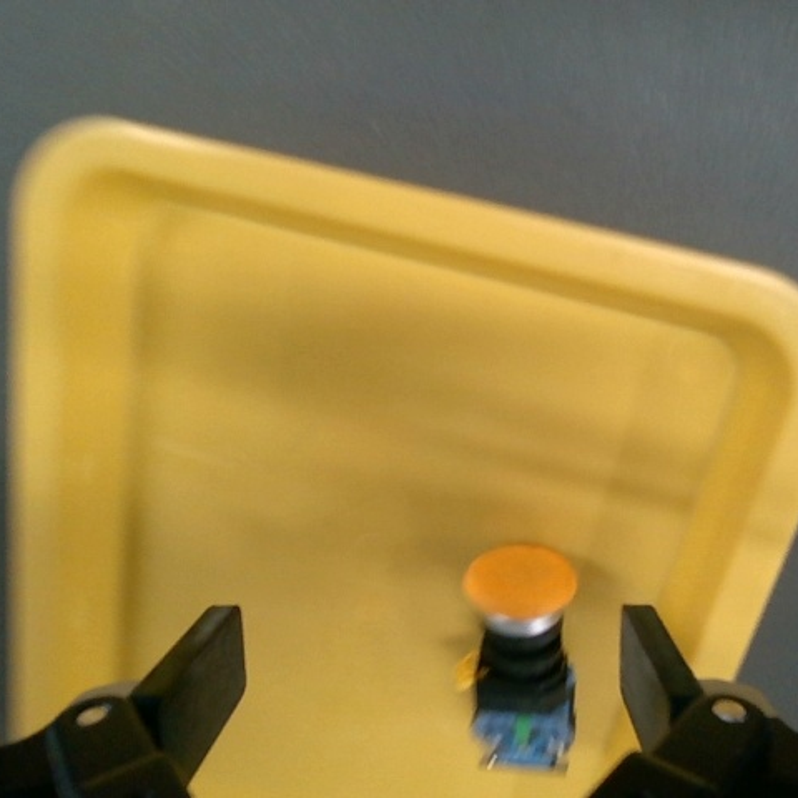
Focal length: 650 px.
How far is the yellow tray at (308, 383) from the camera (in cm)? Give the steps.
True span ≈ 26.6 cm
Edges: (12, 423), (767, 595)
Span in the image = √((767 − 12)² + (595 − 423)²) = 774 px
Depth = focal length × true span ÷ span in the image = 650 × 26.6 ÷ 774 = 22.3 cm
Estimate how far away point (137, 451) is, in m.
0.259
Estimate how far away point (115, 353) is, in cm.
24.1
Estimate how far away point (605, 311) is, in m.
0.212
